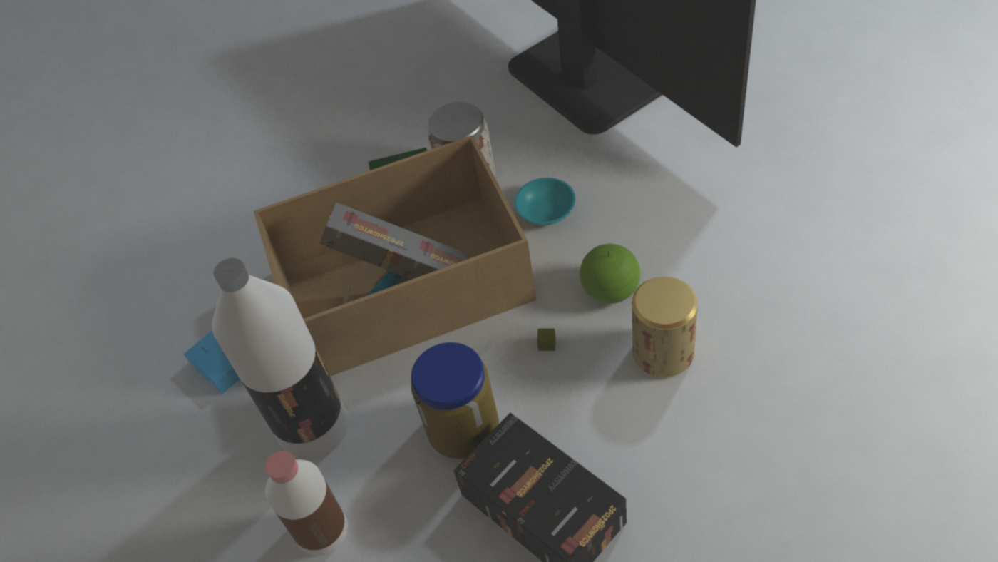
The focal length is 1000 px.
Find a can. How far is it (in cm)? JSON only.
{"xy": [664, 326], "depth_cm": 111.1}
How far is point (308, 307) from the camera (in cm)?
131.9
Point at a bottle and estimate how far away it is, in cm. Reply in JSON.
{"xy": [304, 503], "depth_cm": 102.0}
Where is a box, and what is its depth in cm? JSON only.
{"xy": [540, 494], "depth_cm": 105.4}
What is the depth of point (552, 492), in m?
1.054
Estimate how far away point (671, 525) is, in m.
1.083
